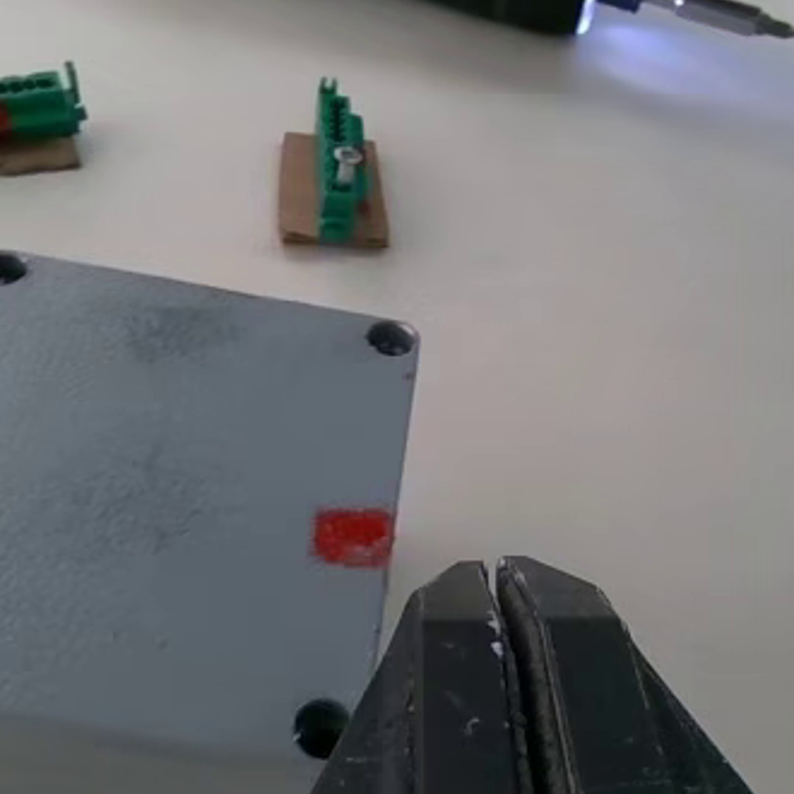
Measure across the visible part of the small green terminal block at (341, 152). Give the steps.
Physical size ≈ 3.9 cm
Edges: (341, 95), (341, 241)
Apparent size = 241 - 95 = 146 px
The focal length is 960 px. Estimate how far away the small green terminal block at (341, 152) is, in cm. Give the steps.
Distance = focal length * physical size / apparent size = 960 * 3.9 / 146 = 25.6 cm
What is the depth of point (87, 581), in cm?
11.6
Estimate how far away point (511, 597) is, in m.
0.088
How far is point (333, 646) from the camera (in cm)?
11.6
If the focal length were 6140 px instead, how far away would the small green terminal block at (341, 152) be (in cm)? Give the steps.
Distance = focal length * physical size / apparent size = 6140 * 3.9 / 146 = 164.0 cm
